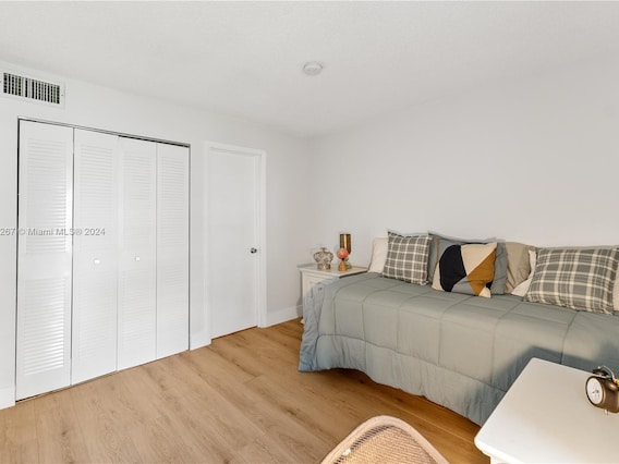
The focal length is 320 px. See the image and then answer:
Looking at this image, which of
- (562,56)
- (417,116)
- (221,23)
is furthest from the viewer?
(417,116)

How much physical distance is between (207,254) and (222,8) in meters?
2.20

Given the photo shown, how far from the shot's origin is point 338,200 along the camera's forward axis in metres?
4.10

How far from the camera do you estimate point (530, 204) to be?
2.57 metres

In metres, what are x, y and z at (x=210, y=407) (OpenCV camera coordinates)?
(-0.67, 1.20, 2.17)

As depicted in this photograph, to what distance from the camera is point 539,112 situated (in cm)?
251

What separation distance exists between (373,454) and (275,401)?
170 cm

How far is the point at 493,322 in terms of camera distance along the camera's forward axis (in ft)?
5.99

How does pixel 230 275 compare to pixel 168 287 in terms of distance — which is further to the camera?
pixel 230 275

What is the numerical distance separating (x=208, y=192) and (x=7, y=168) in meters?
1.50

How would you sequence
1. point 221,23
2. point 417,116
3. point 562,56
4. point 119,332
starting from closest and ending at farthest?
point 221,23, point 562,56, point 119,332, point 417,116

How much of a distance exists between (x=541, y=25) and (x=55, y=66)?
3.28 metres

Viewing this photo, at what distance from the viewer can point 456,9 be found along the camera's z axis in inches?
68.3

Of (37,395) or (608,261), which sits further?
(37,395)

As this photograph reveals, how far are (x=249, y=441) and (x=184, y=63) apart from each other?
2.55 m

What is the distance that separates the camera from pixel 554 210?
245cm

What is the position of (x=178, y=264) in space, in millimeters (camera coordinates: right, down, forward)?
(-1279, 313, 3100)

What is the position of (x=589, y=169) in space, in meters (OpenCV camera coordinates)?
(2.06, -0.46, 2.30)

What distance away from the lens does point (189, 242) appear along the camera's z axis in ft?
10.4

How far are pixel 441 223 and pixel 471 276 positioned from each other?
2.65ft

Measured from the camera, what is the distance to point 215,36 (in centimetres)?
198

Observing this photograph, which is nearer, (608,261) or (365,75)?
(608,261)

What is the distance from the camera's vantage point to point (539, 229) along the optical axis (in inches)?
99.4
